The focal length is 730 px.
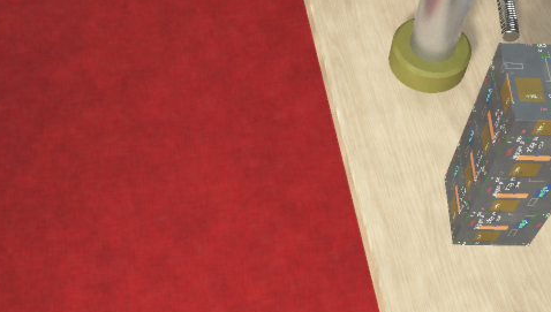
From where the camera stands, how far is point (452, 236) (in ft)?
2.287

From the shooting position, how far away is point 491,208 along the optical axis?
2.074 feet

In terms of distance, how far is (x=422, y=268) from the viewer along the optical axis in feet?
2.242

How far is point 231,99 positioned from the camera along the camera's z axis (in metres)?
1.572

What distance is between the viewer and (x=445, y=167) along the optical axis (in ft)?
2.431

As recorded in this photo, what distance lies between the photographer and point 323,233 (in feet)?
4.629

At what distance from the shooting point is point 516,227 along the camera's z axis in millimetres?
662
